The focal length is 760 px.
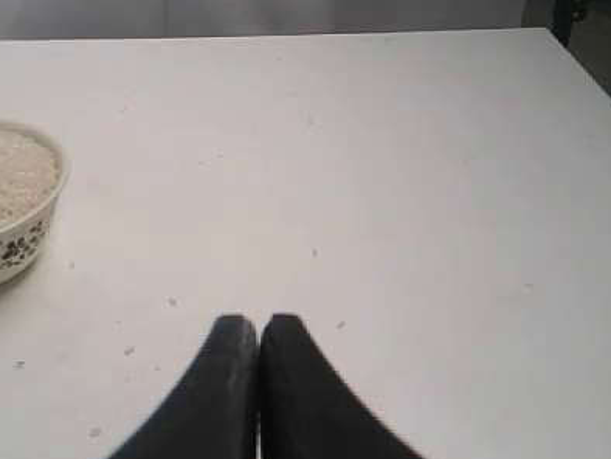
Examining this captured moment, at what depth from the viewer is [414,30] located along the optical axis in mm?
899

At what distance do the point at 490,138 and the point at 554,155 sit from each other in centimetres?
4.3

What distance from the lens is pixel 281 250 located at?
1.407 ft

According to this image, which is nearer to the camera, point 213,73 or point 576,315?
point 576,315

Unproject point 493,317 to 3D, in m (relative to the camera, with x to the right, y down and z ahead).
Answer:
(0.094, 0.044, 0.395)

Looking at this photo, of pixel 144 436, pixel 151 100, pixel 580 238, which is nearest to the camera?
pixel 144 436

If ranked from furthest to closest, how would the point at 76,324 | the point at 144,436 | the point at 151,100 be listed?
the point at 151,100 > the point at 76,324 > the point at 144,436

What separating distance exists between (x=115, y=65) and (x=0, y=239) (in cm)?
29.5

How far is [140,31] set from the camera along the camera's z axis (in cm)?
86.0

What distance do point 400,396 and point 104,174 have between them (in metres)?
0.24

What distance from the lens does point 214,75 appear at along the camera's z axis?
608mm

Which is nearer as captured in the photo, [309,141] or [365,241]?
[365,241]

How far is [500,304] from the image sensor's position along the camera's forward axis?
1.321 feet

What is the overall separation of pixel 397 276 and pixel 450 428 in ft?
0.33

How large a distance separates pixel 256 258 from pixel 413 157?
152mm

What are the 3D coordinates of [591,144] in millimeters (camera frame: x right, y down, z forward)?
(195, -58, 541)

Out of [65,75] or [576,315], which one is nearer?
[576,315]

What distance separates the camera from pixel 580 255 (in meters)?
0.44

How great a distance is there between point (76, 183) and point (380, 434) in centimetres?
42.1

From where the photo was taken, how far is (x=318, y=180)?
19.21 inches

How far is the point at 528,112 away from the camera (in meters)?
0.58

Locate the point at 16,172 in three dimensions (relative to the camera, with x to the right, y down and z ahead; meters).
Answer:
(-0.154, -0.030, 0.396)

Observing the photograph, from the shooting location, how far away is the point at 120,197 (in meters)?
0.46
